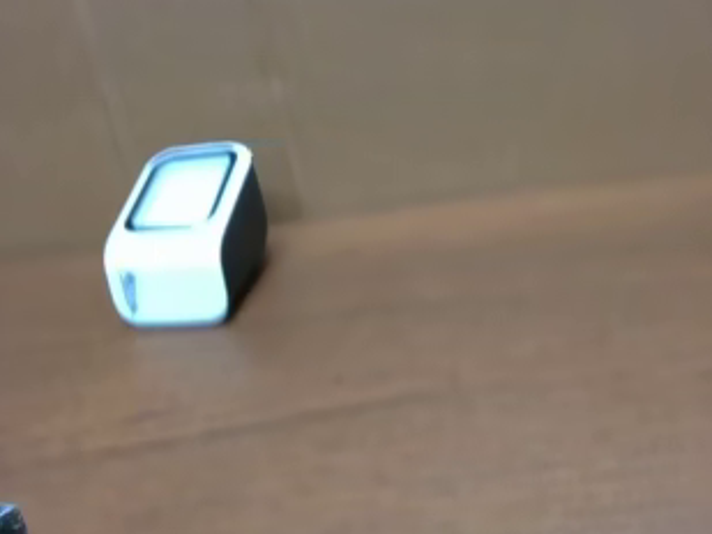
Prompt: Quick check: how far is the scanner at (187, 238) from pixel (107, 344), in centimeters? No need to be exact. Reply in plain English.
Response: A string stretched from the scanner at (187, 238) to pixel (107, 344) would measure 10 cm.

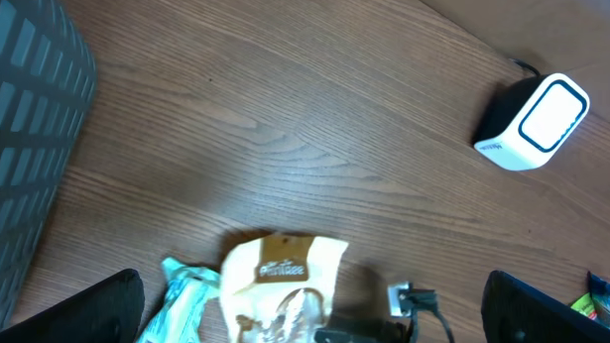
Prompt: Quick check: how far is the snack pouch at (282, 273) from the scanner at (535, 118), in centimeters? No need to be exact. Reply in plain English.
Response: A string stretched from the snack pouch at (282, 273) to the scanner at (535, 118) would measure 39 cm.

